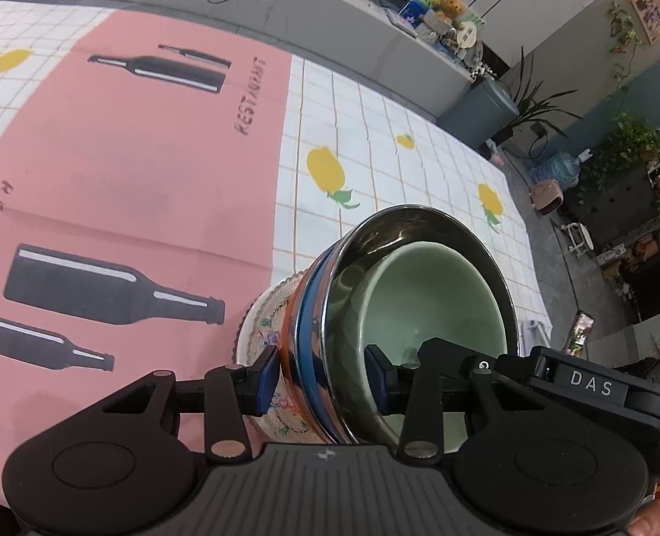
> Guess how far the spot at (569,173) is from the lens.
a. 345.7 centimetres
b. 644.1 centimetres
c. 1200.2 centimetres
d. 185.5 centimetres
d.
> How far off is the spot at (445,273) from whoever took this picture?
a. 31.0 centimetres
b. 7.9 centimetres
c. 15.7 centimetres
c.
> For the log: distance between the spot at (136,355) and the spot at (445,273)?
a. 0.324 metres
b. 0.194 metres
b.
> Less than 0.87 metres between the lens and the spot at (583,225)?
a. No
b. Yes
a.
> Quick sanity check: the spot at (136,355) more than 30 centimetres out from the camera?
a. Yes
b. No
b.
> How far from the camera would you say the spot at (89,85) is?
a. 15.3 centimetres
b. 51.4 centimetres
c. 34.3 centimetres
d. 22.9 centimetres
d.
